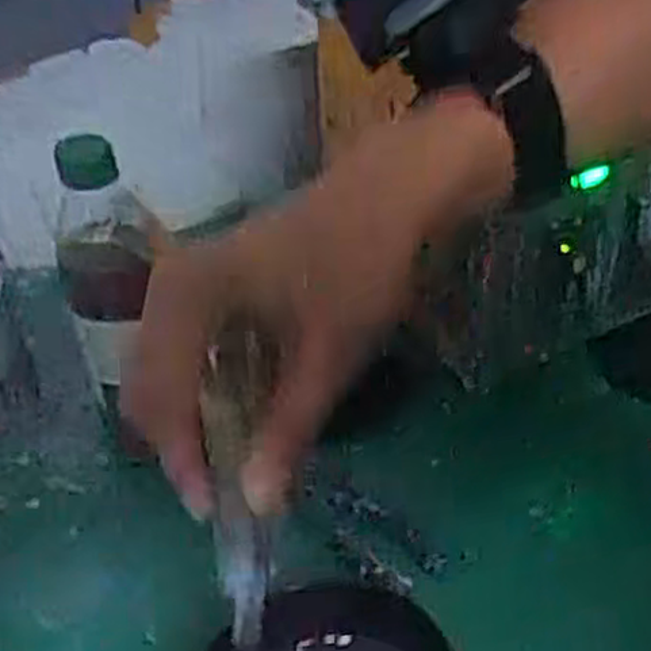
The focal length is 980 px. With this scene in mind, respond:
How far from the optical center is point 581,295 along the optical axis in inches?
28.79

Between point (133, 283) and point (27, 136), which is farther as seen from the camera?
point (27, 136)

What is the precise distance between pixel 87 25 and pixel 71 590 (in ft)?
1.503

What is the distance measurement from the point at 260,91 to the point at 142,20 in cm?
12.5

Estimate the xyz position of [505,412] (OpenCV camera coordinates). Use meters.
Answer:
(0.142, 0.068, 0.753)

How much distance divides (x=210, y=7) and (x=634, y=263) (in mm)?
419

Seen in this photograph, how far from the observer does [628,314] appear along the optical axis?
2.594 ft

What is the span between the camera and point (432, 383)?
732 mm

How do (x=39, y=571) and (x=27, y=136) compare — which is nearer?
(x=39, y=571)

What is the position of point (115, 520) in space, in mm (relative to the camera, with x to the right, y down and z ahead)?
(-147, 140, 703)

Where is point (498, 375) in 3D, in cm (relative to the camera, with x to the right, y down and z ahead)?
(13.4, 3.9, 74.1)

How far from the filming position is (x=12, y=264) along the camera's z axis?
0.904m

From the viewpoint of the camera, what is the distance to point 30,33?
2.737ft

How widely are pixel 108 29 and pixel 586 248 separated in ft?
1.428

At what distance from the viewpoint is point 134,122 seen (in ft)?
3.078

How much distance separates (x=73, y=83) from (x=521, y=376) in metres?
0.444

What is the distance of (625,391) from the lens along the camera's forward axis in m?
0.755

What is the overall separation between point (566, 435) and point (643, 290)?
0.444 feet

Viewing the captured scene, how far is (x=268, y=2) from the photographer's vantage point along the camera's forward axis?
89.8cm

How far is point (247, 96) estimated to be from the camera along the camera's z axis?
95.8cm
